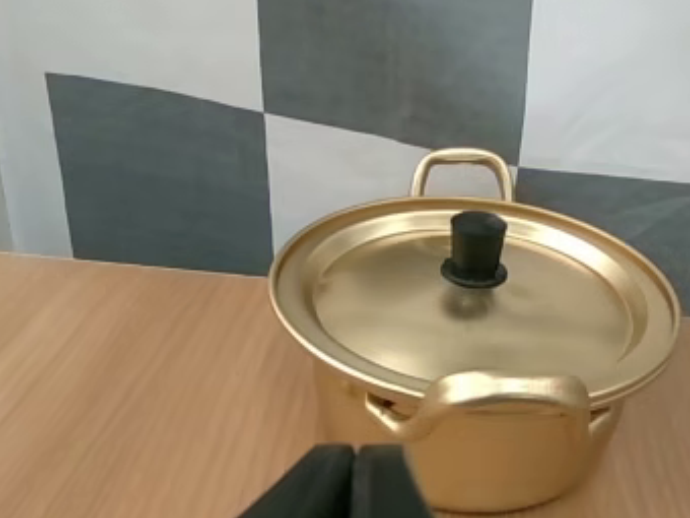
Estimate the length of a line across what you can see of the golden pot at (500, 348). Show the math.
Physical size ≈ 16.2 cm
Edge pixels: (308, 225), (611, 434)
Size in pixels = sqrt((611 - 308)^2 + (434 - 225)^2) = 368 px
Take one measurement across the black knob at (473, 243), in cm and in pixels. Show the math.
Physical size ≈ 3.1 cm
Edge pixels: (473, 212), (473, 287)
Size in pixels = 287 - 212 = 75 px
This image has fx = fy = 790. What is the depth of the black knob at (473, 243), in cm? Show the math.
Depth = focal length * physical size / size in pixels = 790 * 3.1 / 75 = 32.7 cm
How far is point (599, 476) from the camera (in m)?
0.340
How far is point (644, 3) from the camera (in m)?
0.424
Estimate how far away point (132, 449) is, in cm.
33.4
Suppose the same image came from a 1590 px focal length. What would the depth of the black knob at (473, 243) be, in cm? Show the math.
Depth = focal length * physical size / size in pixels = 1590 * 3.1 / 75 = 65.7 cm
